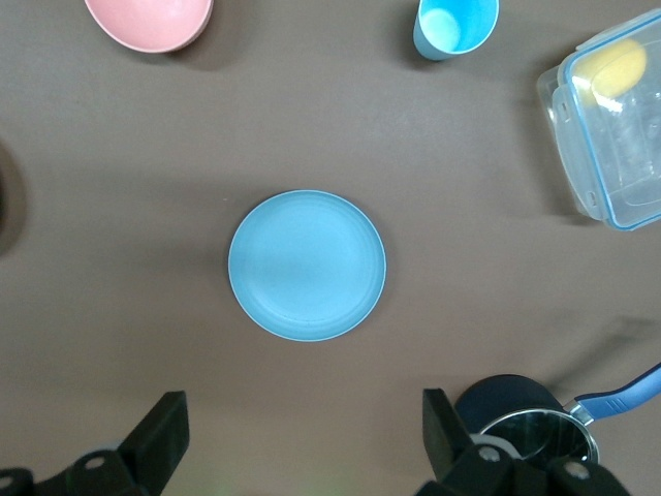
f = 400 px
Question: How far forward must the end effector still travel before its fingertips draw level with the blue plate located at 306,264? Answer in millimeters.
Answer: 362

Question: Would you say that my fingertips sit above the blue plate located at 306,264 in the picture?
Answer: no

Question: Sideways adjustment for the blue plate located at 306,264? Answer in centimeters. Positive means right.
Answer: -2.1

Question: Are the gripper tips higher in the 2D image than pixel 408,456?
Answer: yes

